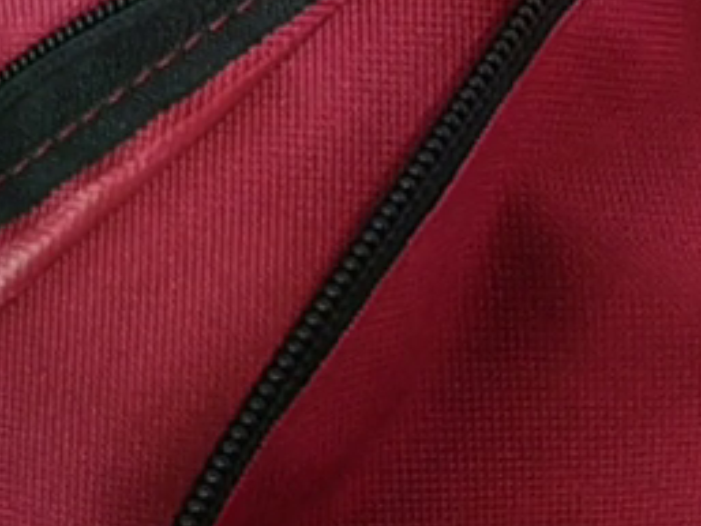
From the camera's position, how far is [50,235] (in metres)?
0.118

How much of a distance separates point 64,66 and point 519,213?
79 millimetres

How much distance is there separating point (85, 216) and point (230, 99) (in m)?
0.025

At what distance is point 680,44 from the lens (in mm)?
164

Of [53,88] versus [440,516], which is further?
[440,516]

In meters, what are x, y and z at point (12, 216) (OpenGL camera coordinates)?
(-0.044, 0.006, -0.116)

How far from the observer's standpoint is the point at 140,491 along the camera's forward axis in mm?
120

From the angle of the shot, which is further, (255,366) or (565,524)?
(565,524)

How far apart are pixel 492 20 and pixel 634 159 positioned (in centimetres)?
4.4

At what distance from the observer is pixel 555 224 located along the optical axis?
15.8cm

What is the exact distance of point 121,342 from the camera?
0.121m

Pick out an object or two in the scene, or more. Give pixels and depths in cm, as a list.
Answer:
- bag (601, 399): 15.1 cm

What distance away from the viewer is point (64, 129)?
0.383 feet

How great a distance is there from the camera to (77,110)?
11.7 centimetres

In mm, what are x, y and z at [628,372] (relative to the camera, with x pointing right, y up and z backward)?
(47, -18, -153)

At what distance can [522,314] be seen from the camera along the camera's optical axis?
15.5 cm
